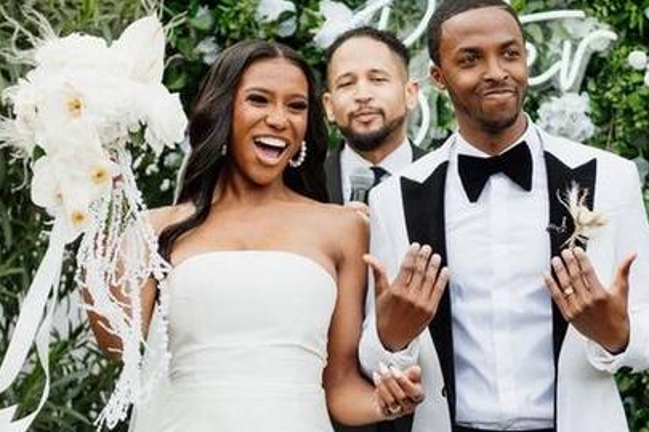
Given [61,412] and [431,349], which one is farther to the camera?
[61,412]

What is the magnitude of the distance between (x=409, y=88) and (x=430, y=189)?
0.79 m

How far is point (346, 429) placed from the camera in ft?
17.1

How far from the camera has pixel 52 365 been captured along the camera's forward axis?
20.0ft

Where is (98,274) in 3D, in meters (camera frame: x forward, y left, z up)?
(4.79, 0.55, -0.14)

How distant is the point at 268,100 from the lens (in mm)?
4783

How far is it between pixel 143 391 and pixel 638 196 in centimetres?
133

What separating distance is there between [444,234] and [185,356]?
714mm

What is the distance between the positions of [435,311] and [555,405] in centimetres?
40

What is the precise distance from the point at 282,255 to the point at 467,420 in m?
0.60

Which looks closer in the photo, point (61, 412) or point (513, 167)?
point (513, 167)

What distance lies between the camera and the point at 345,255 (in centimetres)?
487

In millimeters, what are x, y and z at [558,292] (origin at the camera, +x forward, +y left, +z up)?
(4491, -540, -175)

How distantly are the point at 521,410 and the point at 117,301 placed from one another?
1.02 meters

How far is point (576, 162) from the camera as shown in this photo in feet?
16.1

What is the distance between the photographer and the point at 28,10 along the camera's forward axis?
5.84m

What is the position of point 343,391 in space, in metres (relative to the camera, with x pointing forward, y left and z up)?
(4.81, -0.05, -0.43)

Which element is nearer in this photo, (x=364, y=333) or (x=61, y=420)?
(x=364, y=333)

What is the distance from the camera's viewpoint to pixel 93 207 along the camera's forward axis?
481 cm

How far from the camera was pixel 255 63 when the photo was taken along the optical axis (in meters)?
4.81

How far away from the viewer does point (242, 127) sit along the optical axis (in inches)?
189
